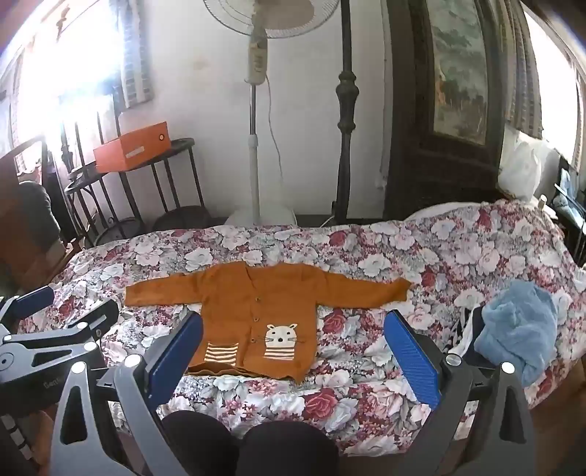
<question>Camera-to-pixel (336,222) range?</question>
<answer>I'd estimate 989 mm.</answer>
<question>distance camera pixel (232,182)</question>
<answer>Its depth is about 1110 mm.</answer>
<question>Estimate depth: pixel (201,368).</question>
<answer>I'd estimate 393 mm.</answer>
<question>Assess if pixel (362,221) is at a larger distance from the camera than pixel (459,176). Answer yes or no.</question>
<answer>yes</answer>
